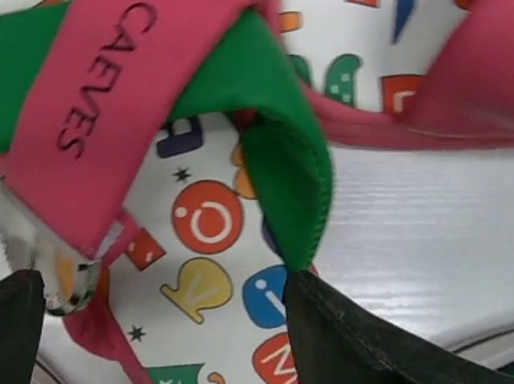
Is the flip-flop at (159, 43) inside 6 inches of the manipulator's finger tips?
Yes
